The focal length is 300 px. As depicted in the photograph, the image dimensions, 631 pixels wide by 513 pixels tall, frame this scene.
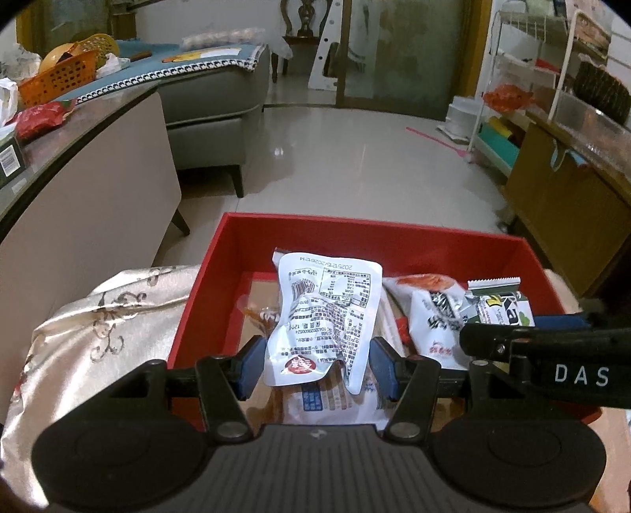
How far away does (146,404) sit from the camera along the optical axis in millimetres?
62

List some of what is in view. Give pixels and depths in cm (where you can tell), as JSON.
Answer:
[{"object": "cream patterned cloth", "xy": [99, 324], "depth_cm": 20.8}, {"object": "white packet", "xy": [325, 312], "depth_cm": 15.1}, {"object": "orange basket", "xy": [59, 81]}, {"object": "long counter", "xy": [71, 166]}, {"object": "red box", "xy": [371, 239], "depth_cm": 23.4}, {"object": "wooden cabinet", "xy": [564, 213], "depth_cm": 47.5}]

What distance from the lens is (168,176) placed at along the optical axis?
52.7 centimetres

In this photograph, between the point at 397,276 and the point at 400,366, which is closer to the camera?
the point at 400,366

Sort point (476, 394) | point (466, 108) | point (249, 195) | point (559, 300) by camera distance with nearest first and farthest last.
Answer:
point (476, 394), point (559, 300), point (249, 195), point (466, 108)

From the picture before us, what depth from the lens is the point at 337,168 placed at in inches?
36.77

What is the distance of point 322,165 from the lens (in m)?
0.944

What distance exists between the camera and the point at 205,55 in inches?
19.49

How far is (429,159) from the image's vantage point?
3.459 feet

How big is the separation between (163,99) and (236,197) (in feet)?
1.170

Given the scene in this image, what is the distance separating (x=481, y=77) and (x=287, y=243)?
1.421m

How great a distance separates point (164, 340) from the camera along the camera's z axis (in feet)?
0.693

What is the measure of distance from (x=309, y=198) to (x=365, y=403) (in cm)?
72.7

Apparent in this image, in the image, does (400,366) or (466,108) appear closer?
(400,366)

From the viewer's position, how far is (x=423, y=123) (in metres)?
1.362

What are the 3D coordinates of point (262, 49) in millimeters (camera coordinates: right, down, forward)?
(-169, -684, 686)

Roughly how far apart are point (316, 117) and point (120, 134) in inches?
45.41

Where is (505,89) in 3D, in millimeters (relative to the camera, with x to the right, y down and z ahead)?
(641, -633, 701)
